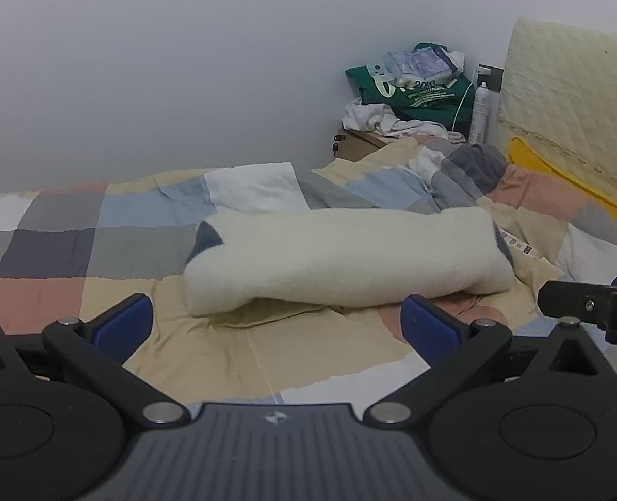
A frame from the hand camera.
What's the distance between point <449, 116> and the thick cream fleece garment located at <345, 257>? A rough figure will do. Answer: 4 ft
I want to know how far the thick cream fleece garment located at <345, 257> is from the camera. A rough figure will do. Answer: 2 ft
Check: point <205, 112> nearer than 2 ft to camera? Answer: no
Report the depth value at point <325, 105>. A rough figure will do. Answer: 5 ft
